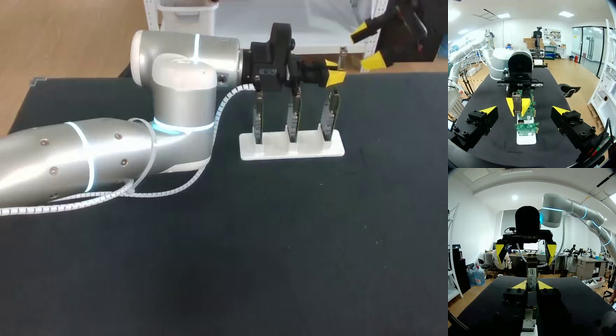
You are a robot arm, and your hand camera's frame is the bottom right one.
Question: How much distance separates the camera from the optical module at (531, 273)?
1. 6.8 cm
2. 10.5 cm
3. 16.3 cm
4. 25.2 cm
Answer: 2

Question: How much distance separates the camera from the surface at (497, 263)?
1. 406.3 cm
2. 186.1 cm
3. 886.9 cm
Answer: 2

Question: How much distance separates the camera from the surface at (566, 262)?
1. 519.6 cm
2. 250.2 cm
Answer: 2

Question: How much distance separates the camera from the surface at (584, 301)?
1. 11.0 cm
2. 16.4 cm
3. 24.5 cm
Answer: 3

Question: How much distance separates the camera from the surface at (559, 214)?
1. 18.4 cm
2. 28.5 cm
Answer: 2

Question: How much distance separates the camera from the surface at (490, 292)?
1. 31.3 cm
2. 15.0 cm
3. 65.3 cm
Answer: 1

